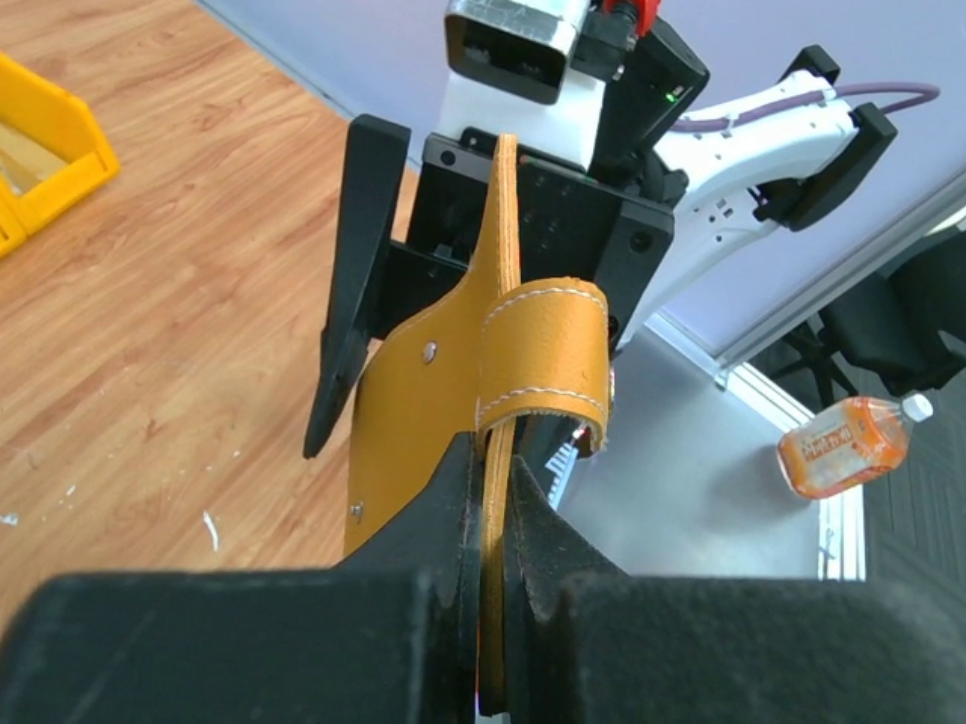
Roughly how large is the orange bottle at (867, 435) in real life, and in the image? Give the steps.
Physical size ≈ 20.3 cm
Opposite edges: (783, 471), (932, 408)
Size in pixels = √((932 - 783)² + (471 - 408)²) = 162 px
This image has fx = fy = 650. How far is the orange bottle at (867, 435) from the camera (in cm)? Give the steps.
Depth = focal length × physical size / size in pixels = 650 × 20.3 / 162 = 81.5 cm
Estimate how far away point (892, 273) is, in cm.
256.6
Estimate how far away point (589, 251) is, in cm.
24.8
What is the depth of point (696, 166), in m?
0.404
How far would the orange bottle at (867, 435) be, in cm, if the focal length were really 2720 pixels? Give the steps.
Depth = focal length × physical size / size in pixels = 2720 × 20.3 / 162 = 340.8 cm
